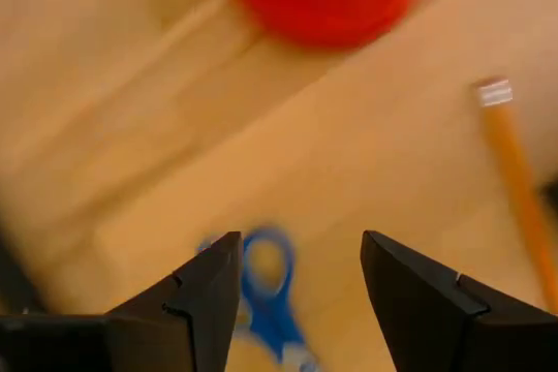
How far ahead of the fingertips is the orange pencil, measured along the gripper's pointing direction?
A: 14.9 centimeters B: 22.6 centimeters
A: 14.9 centimeters
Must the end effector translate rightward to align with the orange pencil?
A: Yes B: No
A: Yes
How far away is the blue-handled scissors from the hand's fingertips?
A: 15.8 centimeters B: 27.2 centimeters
A: 15.8 centimeters
